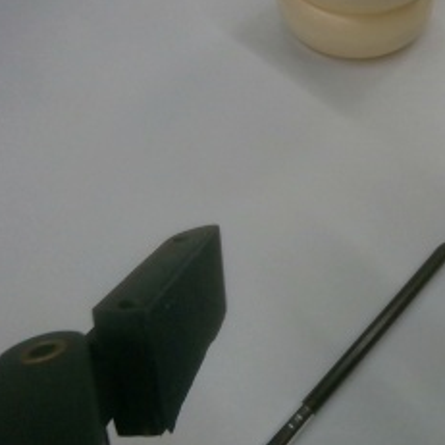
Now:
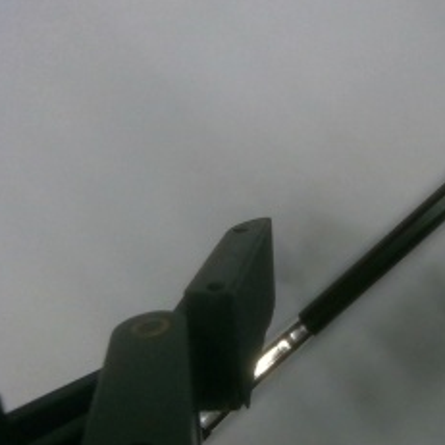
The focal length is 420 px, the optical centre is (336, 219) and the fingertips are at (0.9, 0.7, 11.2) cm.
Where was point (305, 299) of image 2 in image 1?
[311, 384]
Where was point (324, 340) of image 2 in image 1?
[327, 413]
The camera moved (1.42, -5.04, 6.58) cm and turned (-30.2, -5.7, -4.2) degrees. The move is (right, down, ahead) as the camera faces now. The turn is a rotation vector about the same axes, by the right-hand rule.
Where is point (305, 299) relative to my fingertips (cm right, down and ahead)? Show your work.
Same point in image 1: (311, 384)
Lens distortion: small
Corrected for the turn = (311, 384) rotated by (30.2, 5.7, 4.2) degrees = (351, 154)
Disparity in y = 154 − 299 = -145 px
Pixels from centre = 154 − 219 = -65 px
Depth = (focal length × move down − pixels from centre × move ahead) ÷ disparity = (420 × (-5.04) − (-65) × 6.58) ÷ (-145) = (-2116.8 − (-427.7)) ÷ (-145) = -1689.1 ÷ (-145) = 11.6 cm
Right of the camera = (x − centre x) × depth ÷ focal length = (305 − 336) × 11.6 ÷ 420 = -0.9 cm
Down from the camera = (y − centre y) × depth ÷ focal length = (299 − 219) × 11.6 ÷ 420 = 2.2 cm
From the fingertips = (right, down, depth) − fingertips = (-0.9, 2.2, 11.6) − (0.9, 0.7, 11.2) = (-1.8, 1.5, 0.4) cm
Between the fingers? maybe
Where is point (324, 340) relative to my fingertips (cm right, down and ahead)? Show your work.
Same point in image 1: (327, 413)
Lens distortion: small
Corrected for the turn = (327, 413) rotated by (30.2, 5.7, 4.2) degrees = (364, 180)
Disparity in y = 180 − 340 = -160 px
Pixels from centre = 180 − 219 = -39 px
Depth = (focal length × move down − pixels from centre × move ahead) ÷ disparity = (420 × (-5.04) − (-39) × 6.58) ÷ (-160) = (-2116.8 − (-256.62)) ÷ (-160) = -1860.18 ÷ (-160) = 11.6 cm
Right of the camera = (x − centre x) × depth ÷ focal length = (324 − 336) × 11.6 ÷ 420 = -0.3 cm
Down from the camera = (y − centre y) × depth ÷ focal length = (340 − 219) × 11.6 ÷ 420 = 3.3 cm
From the fingertips = (right, down, depth) − fingertips = (-0.3, 3.3, 11.6) − (0.9, 0.7, 11.2) = (-1.2, 2.6, 0.4) cm
Between the fingers? no
